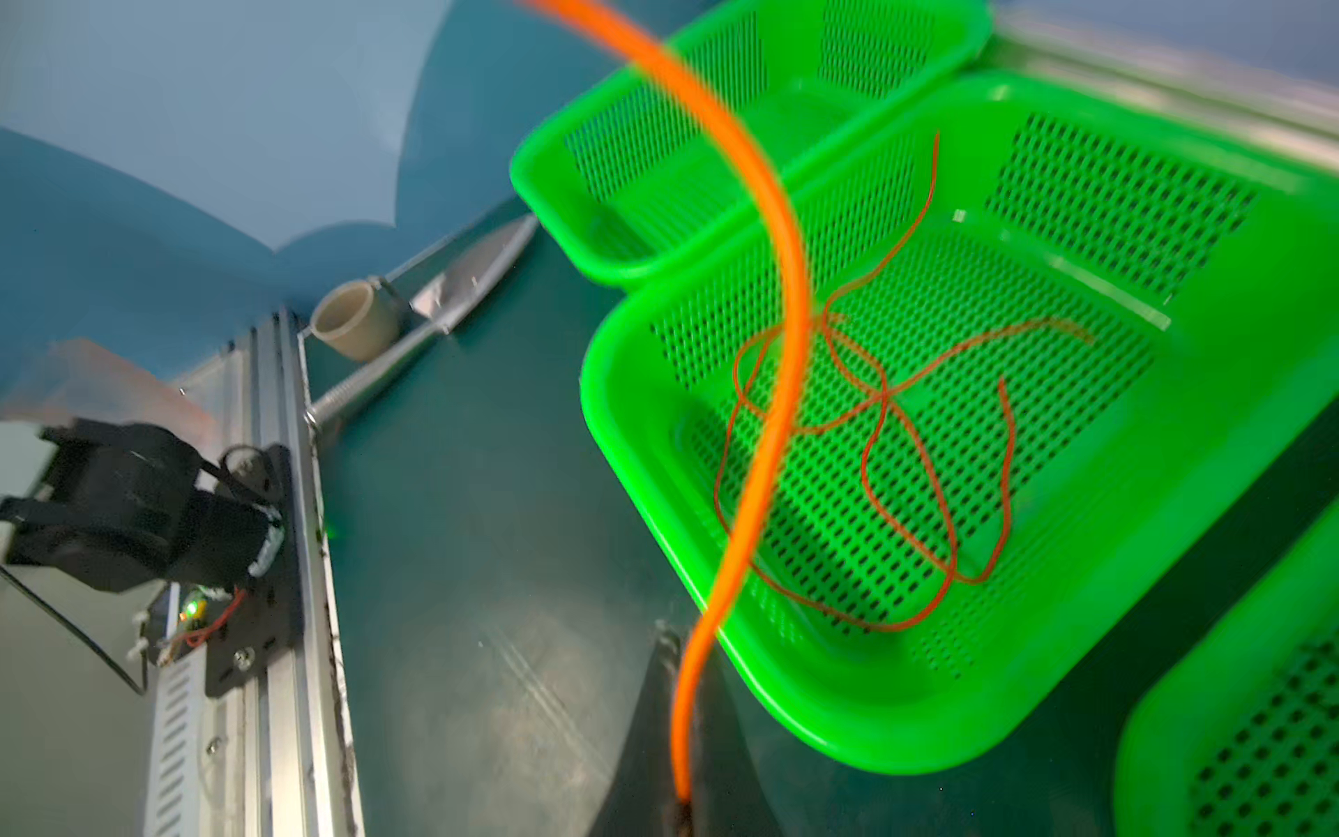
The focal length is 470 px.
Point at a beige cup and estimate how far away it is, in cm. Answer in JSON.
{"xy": [356, 321], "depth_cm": 46.4}
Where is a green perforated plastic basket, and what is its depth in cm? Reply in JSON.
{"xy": [621, 176], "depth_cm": 51.9}
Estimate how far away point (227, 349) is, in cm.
59.1
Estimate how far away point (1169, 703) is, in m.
0.157
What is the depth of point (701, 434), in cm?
36.0
